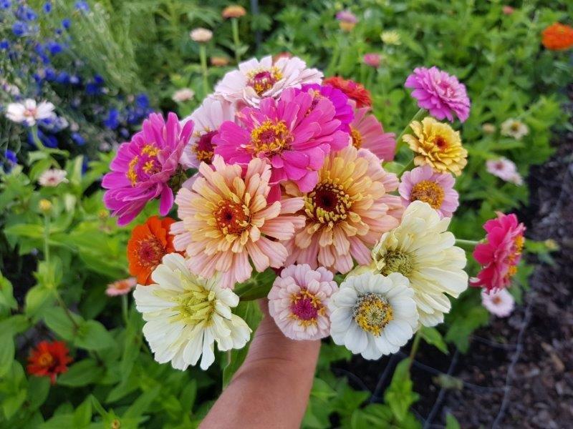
what is distance of the peach zinnia at (x=234, y=221) to the camera
Measure in millimetres. Format: JSON
=> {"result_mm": 413}
What's the end-to-end length of the bouquet of zinnias, in millimetres? Format: JSON
=> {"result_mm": 278}
Please check if the peach zinnia at (x=234, y=221)'s width goes beyond 200 millimetres. Format: JSON
=> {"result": false}
What is the real-world size of the white daisy-like flower at (x=425, y=259) at its longest, in millimetres? Format: JSON
=> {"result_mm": 83}
Tell me how long the red zinnia at (x=499, y=252) is, end to end. Measure in millimetres. Format: JSON
=> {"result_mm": 60}
